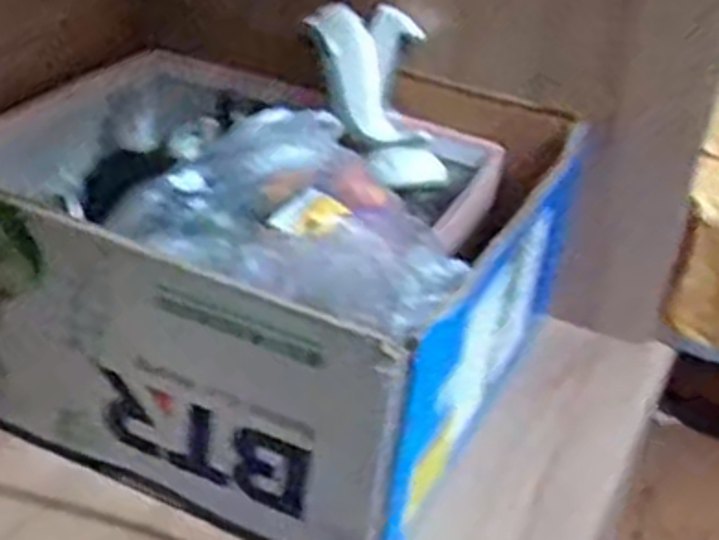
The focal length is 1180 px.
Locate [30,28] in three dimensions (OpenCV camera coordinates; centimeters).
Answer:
(-26.3, -19.3, 91.4)

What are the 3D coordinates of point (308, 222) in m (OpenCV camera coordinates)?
(-0.029, -0.027, 0.662)

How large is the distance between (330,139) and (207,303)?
0.699 ft

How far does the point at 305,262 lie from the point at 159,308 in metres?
0.08

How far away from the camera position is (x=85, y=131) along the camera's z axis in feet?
2.82

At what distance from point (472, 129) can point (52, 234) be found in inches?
12.69

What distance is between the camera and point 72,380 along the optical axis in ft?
2.13

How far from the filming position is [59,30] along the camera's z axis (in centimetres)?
91.5

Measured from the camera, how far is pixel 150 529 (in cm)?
63.3

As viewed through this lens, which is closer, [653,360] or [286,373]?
[286,373]

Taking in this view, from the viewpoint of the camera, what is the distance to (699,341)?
1.98 m

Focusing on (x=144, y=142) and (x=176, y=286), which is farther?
(x=144, y=142)

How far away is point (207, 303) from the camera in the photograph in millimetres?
586

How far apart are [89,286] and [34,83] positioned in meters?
0.38

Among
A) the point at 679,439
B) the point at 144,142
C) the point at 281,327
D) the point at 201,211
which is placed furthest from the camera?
the point at 679,439

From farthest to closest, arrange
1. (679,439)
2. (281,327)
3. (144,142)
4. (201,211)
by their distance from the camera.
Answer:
(679,439) > (144,142) > (201,211) > (281,327)

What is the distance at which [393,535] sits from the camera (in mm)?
616

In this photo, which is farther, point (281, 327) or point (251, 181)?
point (251, 181)

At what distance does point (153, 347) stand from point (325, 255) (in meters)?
0.10

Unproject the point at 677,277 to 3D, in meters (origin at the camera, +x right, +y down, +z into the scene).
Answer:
(0.501, 0.010, 1.910)

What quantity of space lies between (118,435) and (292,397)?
118mm

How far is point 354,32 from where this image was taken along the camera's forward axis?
796 mm

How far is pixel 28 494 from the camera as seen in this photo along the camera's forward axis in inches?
24.86
